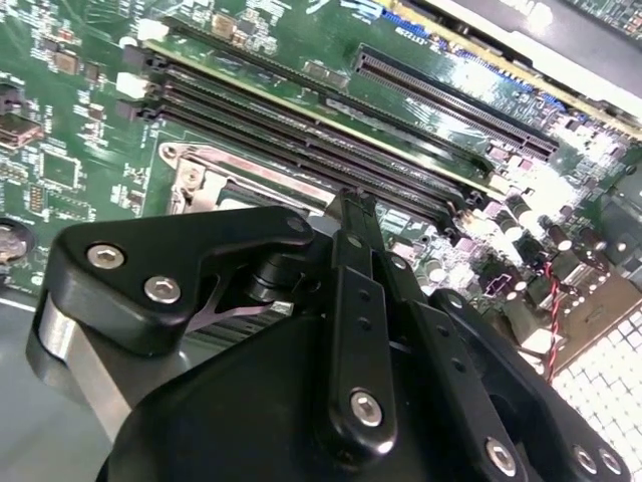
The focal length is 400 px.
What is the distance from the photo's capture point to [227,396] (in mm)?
63

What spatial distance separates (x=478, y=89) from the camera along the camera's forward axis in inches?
6.11

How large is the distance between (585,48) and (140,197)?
175mm

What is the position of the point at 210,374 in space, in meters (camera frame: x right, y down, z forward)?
(-0.018, 0.022, 0.065)

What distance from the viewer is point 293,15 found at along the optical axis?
14.2cm

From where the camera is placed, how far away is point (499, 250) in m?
0.200

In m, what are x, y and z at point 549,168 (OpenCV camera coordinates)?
(0.101, -0.031, 0.174)

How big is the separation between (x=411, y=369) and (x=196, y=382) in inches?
1.85

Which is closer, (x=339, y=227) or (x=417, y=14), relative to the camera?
(x=417, y=14)

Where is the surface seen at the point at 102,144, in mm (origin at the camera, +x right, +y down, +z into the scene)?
(-94, -41, 171)

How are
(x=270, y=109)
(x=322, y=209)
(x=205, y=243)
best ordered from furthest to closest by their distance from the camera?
1. (x=322, y=209)
2. (x=270, y=109)
3. (x=205, y=243)

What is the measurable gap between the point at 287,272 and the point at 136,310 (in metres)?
0.047

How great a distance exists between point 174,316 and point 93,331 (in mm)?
15

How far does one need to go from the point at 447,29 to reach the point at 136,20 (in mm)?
118

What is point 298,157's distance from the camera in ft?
0.553

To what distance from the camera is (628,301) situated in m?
0.175

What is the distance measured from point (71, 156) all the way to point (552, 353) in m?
0.233

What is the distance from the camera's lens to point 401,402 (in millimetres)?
77

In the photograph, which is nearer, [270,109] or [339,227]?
[339,227]

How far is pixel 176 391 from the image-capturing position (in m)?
0.060

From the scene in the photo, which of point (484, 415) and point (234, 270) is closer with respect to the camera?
point (484, 415)

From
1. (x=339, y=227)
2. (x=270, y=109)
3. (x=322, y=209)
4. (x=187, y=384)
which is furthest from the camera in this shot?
(x=322, y=209)

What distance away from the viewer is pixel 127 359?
7.0 centimetres
